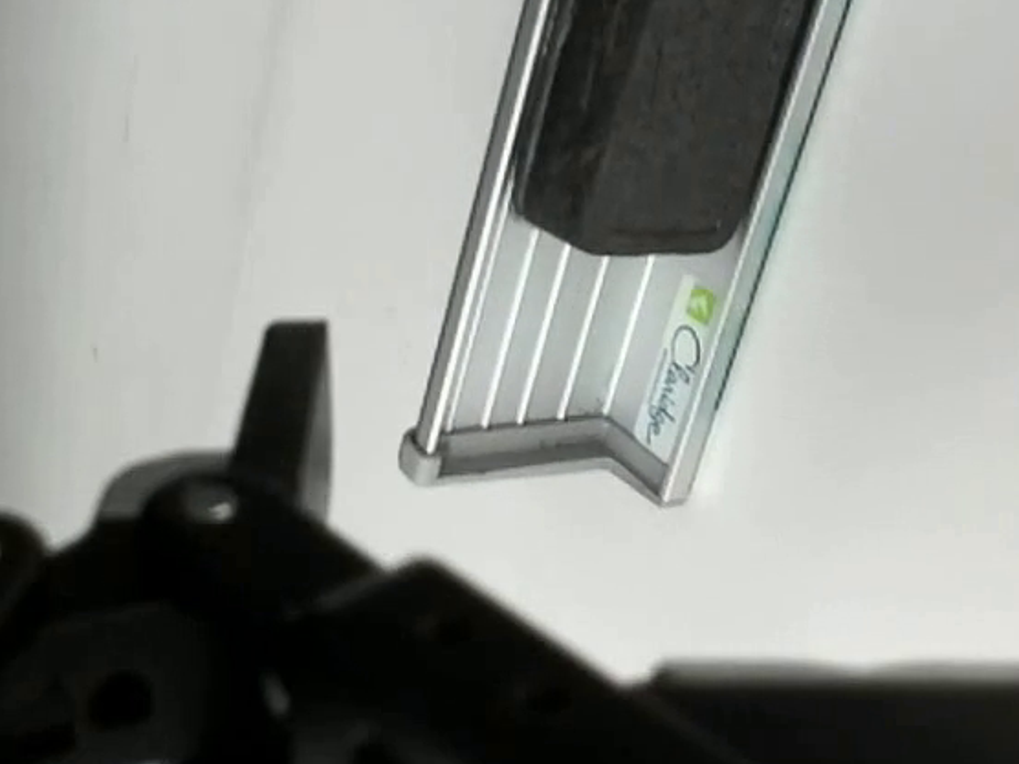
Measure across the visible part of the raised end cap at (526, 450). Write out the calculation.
True size ~ 7.2 cm
Edge pixels: (403, 440), (666, 462)
Size in pixels = sqrt((666 - 403)**2 + (462 - 440)**2) = 264 px
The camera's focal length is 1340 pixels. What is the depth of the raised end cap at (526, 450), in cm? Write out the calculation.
Depth = focal length * true size / size in pixels = 1340 * 7.2 / 264 = 36.5 cm
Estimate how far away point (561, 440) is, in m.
0.359
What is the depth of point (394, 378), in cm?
48.1
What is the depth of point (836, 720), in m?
0.092
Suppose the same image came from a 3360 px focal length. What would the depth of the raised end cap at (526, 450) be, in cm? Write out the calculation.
Depth = focal length * true size / size in pixels = 3360 * 7.2 / 264 = 91.6 cm
